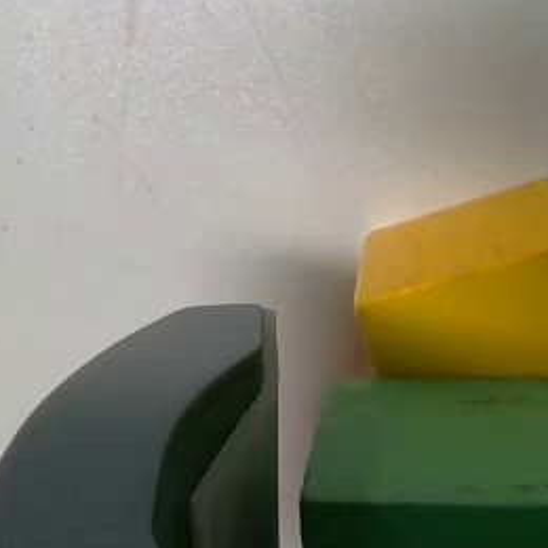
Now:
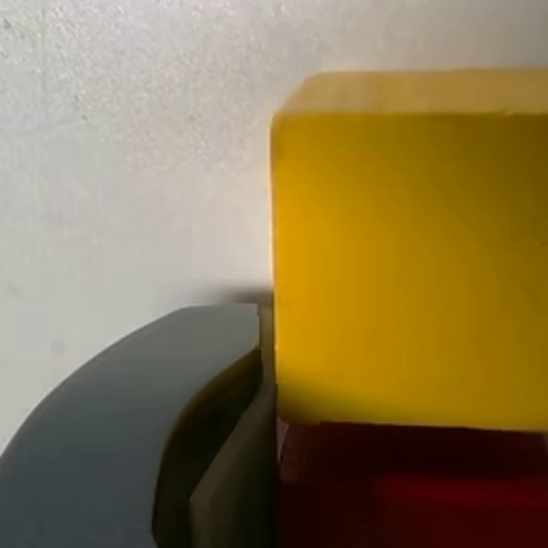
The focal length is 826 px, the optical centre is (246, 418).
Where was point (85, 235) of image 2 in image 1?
[141, 272]
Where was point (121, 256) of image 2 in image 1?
[167, 289]
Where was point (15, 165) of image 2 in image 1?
[91, 218]
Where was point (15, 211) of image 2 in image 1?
[88, 252]
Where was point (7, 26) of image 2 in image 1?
[94, 120]
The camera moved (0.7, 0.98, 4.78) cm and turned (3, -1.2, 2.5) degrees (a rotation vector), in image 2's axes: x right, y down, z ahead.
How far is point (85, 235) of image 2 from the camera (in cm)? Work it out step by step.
In image 1: (141, 272)
Lens distortion: small
With the camera's turn undone = (141, 272) rotated by (-3, 1.2, -2.5) degrees = (154, 321)
Shift in y = 321 − 235 = 86 px
Pixels from centre = 321 − 418 = -97 px
Depth = (focal length × move down − pixels from centre × move ahead) / shift = (826 × 0.98 − (-97) × 4.78) / 86 = (809.48 − (-463.66)) / 86 = 1273.14 / 86 = 14.8 cm
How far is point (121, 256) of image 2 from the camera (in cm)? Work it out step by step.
In image 1: (167, 289)
Lens distortion: small
With the camera's turn undone = (167, 289) rotated by (-3, 1.2, -2.5) degrees = (180, 336)
Shift in y = 336 − 256 = 80 px
Pixels from centre = 336 − 418 = -82 px
Depth = (focal length × move down − pixels from centre × move ahead) / shift = (826 × 0.98 − (-82) × 4.78) / 80 = (809.48 − (-391.96)) / 80 = 1201.44 / 80 = 15.0 cm
